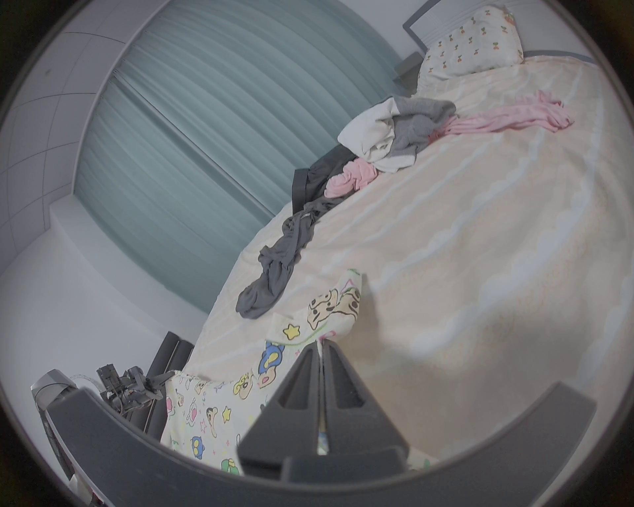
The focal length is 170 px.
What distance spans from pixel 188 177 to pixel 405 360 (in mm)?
1714

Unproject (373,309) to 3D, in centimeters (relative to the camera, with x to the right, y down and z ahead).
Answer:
(5.2, 5.0, 14.7)

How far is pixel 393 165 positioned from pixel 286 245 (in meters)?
0.27

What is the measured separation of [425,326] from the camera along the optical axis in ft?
0.34

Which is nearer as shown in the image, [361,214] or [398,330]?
[398,330]

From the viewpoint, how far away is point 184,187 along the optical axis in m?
1.20

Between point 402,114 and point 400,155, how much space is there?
93 millimetres

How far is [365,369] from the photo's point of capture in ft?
0.38

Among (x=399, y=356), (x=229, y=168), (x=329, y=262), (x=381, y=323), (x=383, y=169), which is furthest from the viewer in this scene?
(x=229, y=168)

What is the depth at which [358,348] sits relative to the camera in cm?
13.2

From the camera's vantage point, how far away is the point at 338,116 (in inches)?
41.34

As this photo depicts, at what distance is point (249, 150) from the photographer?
1.12 metres

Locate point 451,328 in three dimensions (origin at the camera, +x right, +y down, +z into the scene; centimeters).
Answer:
(8.7, 4.8, 8.7)

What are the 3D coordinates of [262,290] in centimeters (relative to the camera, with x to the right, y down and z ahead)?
(-9.9, 6.6, 30.0)

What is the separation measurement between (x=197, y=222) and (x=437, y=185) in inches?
68.67

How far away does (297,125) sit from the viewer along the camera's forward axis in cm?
106.7

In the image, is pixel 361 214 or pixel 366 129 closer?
pixel 361 214

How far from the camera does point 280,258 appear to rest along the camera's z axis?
34.5cm

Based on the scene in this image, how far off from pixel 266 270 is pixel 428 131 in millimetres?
417

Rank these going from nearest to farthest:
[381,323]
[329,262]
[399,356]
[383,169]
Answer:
[399,356] → [381,323] → [329,262] → [383,169]

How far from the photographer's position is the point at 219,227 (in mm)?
1427

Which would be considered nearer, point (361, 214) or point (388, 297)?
point (388, 297)

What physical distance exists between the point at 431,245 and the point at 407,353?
9.8 centimetres
